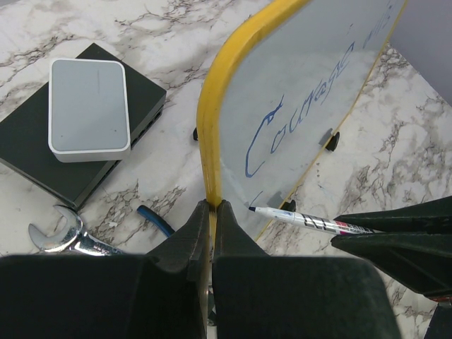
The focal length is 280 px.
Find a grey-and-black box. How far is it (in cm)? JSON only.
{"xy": [88, 116], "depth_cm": 26.4}
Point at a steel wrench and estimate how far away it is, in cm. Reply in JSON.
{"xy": [60, 236], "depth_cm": 28.1}
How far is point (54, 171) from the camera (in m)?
0.260
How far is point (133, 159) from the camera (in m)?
0.334
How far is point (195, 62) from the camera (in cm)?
40.9
